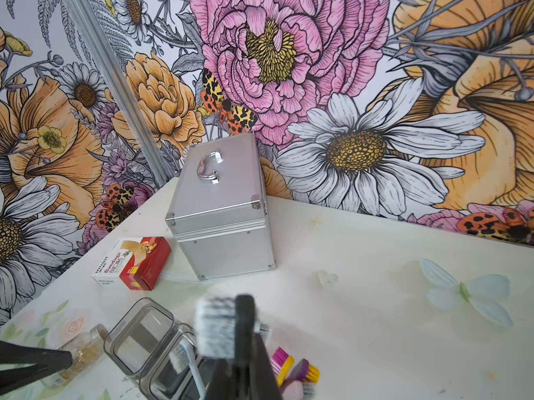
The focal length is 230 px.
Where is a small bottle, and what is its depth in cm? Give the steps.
Position in the image: (85, 345)
Edges: (64, 344), (84, 368)
Size in pixels = √((84 − 64)² + (368 − 344)²) = 31 px
Physical size ≈ 5.2 cm
Distance = focal length × physical size ÷ size in pixels = 230 × 5.2 ÷ 31 = 38.6 cm
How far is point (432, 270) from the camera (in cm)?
37.5
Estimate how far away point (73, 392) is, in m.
0.373
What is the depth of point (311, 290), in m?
0.401
